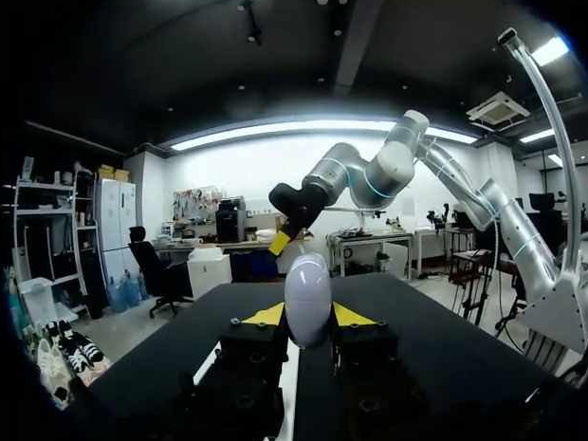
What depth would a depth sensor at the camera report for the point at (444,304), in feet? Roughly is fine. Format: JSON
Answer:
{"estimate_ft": 5}
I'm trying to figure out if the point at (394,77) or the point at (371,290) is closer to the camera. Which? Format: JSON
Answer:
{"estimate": "point at (371,290)"}
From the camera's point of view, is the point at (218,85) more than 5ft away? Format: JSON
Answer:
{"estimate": true}
